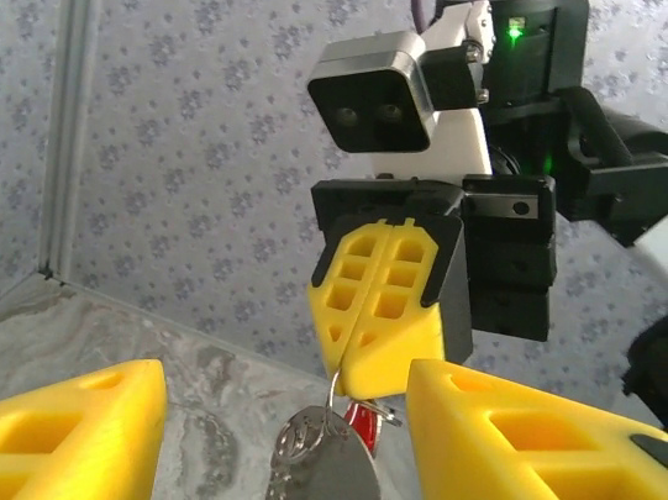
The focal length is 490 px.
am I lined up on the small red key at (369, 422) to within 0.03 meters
No
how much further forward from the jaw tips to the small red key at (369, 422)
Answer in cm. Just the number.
5.1
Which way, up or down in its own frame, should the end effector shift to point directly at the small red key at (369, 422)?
down
